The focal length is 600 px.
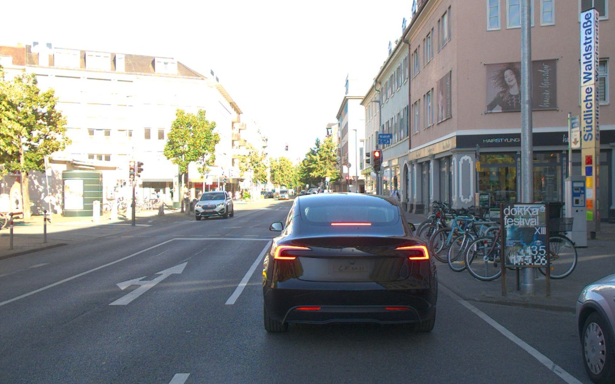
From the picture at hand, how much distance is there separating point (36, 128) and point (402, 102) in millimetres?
23754

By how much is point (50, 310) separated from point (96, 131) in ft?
251

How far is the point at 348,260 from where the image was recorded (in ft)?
18.7

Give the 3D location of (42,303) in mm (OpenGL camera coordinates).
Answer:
(-3676, -1480, -8485)

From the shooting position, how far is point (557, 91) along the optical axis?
25669 mm

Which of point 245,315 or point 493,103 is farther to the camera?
point 493,103

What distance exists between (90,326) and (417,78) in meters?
32.3

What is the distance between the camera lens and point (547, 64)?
25835 mm

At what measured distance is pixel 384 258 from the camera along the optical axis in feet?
18.7

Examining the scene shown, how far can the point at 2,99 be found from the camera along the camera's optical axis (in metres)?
21.6

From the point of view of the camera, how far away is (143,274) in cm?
1125

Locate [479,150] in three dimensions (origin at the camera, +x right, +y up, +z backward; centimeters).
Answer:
(721, 165, -2498)

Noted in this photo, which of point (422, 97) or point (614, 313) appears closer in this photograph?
point (614, 313)

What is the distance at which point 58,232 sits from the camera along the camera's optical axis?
24438mm

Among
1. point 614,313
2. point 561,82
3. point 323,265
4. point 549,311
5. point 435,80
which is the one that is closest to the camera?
point 614,313

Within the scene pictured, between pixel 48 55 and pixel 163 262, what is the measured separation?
243 feet

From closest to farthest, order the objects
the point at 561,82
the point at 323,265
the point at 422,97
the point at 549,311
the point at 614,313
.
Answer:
the point at 614,313 < the point at 323,265 < the point at 549,311 < the point at 561,82 < the point at 422,97

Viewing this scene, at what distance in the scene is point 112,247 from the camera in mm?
17425

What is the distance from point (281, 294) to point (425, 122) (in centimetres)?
3033

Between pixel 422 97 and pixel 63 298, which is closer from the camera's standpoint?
pixel 63 298

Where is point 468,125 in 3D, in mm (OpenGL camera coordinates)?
(7299, 2904, -27019)

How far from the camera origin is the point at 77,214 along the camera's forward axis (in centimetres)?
3658

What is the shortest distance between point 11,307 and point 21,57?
8024cm
